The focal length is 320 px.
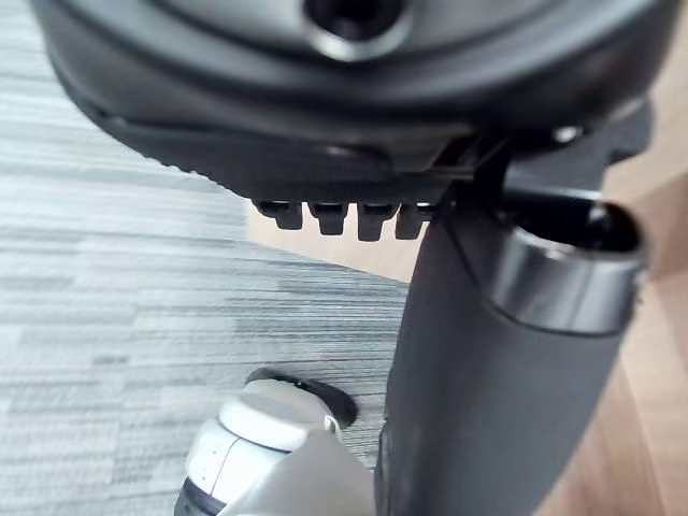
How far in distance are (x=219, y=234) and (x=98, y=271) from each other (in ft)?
0.673

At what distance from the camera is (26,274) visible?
51.7 cm

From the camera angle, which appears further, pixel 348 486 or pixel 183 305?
pixel 183 305

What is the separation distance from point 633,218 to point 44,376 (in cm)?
69.4

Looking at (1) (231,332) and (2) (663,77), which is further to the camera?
(1) (231,332)

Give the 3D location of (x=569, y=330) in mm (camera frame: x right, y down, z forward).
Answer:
(27, 7, 41)

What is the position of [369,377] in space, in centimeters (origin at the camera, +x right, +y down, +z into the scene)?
(2.4, 20.0, 61.2)

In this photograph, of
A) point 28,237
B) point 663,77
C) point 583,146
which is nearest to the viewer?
point 583,146

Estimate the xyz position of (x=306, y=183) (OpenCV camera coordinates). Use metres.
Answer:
(-0.010, -0.019, 0.065)

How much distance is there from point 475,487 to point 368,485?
16.3 cm

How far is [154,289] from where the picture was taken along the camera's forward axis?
56.4 centimetres

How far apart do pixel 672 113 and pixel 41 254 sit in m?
0.834

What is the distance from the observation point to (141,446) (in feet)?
1.594

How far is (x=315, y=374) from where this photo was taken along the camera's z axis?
0.590 m

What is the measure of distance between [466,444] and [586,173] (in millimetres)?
44

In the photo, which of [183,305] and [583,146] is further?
[183,305]

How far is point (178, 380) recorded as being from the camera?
0.530m

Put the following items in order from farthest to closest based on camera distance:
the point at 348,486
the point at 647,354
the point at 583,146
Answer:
the point at 647,354 → the point at 348,486 → the point at 583,146

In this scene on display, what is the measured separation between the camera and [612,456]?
0.606m

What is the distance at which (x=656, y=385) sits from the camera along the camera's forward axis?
62.1 centimetres

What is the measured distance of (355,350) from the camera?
622 mm

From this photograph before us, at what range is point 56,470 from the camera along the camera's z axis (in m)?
0.444

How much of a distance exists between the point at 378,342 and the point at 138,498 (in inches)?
17.56
